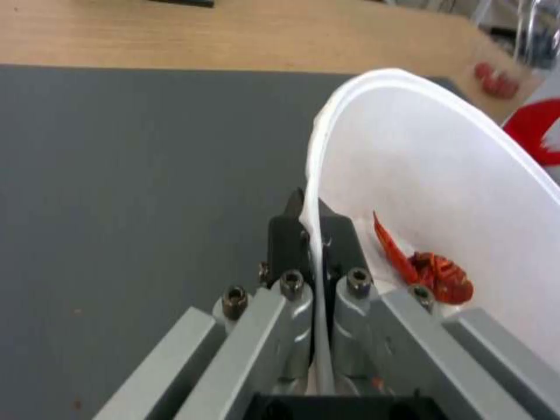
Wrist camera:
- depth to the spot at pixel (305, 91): 41 cm
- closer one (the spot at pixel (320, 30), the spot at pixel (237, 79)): The spot at pixel (237, 79)
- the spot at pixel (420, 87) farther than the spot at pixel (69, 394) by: 3 cm
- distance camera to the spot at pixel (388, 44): 58 cm
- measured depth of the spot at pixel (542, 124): 42 cm
